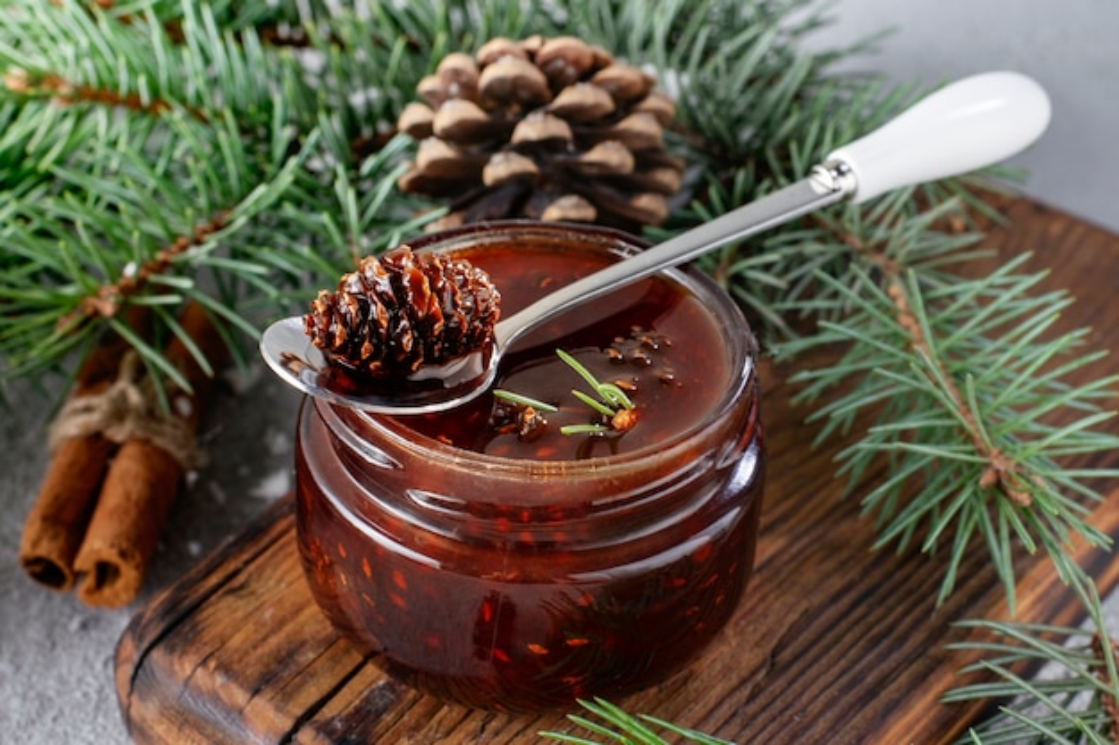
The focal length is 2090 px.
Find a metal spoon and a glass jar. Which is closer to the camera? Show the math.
Metal spoon: at (846, 174), depth ~ 37.7 cm
Glass jar: at (538, 520), depth ~ 31.7 cm
Compare the depths: 31.7 < 37.7
Answer: glass jar
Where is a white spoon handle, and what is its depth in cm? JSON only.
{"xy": [950, 133], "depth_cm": 38.3}
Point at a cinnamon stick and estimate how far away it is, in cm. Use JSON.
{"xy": [145, 483], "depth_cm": 41.1}
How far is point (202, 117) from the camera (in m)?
0.42
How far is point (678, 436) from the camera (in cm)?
31.7
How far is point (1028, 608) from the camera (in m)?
0.37
